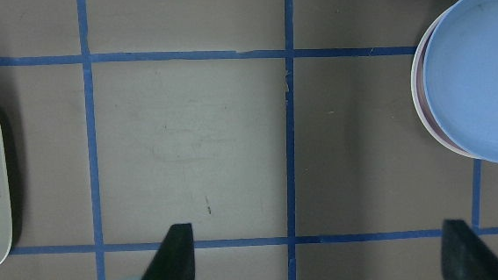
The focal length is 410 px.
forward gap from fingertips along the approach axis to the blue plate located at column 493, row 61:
35 centimetres.
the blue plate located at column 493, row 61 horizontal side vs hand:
Right.
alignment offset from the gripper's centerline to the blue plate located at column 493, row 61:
24 centimetres right, then 5 centimetres up.
